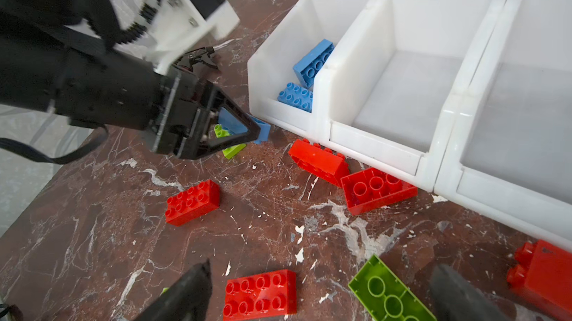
Seen from the camera, does reaching the red toy brick at (261, 295) from its left put the hand between the red lego at (562, 283) and the red toy brick at (261, 295)?
1. no
2. yes
-> 1. no
Would a line sliding down from the top of the photo reach the blue lego at (306, 69) before the red lego at (562, 283)?
1. yes
2. no
-> 1. yes
If a divider is placed between the red toy brick at (261, 295) and the red lego at (562, 283), on which side of it in the image does the red toy brick at (261, 295) end up, left or right?
1. right
2. left
-> 2. left
If depth keying removed only the more distant of the red lego at (562, 283) and the red toy brick at (261, 295), would the red toy brick at (261, 295) disappear from the picture?
1. yes
2. no
-> 1. yes
If the photo were a map with north at the top, would the red lego at (562, 283) be north of the blue lego at (306, 69)?
1. yes
2. no
-> 2. no
